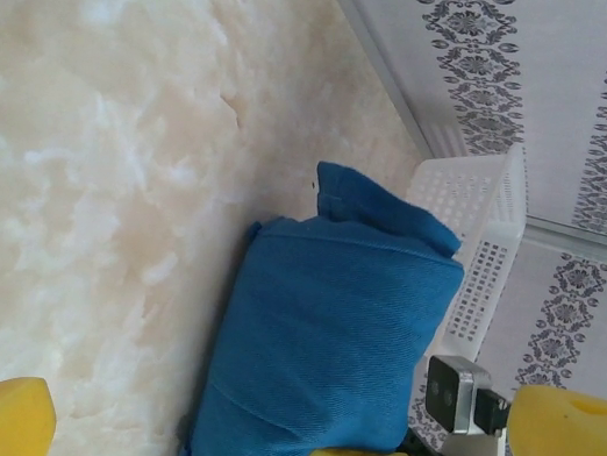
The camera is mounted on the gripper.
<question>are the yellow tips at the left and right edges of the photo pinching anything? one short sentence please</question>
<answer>no, those two tips are wide apart and aren't pinching anything.</answer>
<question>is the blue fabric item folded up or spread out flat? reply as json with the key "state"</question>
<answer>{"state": "folded"}</answer>
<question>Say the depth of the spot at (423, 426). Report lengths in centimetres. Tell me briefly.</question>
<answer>The depth is 78.6 centimetres.</answer>
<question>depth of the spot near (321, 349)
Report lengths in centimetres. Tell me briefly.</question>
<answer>Depth: 25.7 centimetres.</answer>
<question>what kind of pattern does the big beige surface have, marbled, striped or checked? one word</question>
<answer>marbled</answer>
